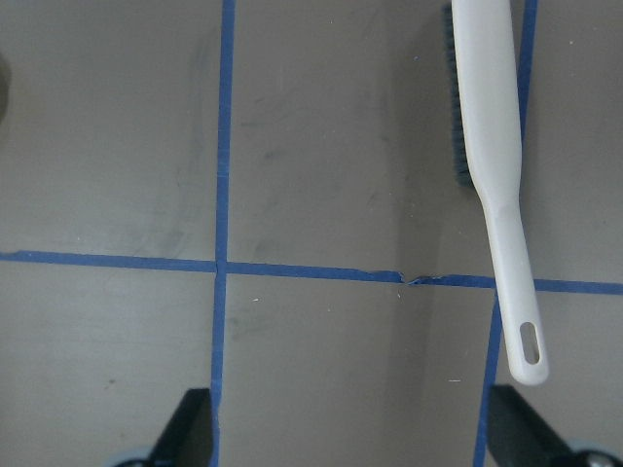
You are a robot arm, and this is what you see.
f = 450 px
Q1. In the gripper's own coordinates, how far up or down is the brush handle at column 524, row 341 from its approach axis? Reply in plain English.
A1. Go 2.7 cm down.

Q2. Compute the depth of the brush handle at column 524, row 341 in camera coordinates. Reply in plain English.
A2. 30.2 cm.

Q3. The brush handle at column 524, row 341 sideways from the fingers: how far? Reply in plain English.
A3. Looks like 12.9 cm to the right.

